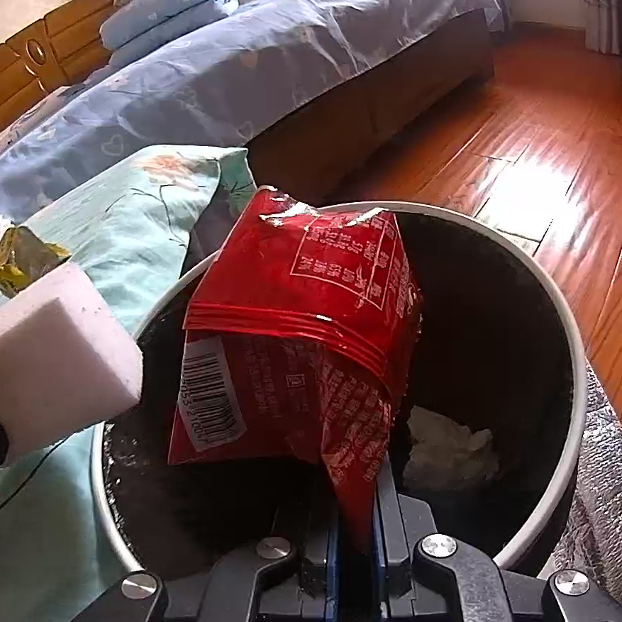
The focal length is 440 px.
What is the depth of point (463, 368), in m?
0.244
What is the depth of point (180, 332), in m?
0.215
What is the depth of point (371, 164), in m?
1.135
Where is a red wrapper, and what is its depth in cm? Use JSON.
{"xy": [304, 315], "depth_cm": 8.8}
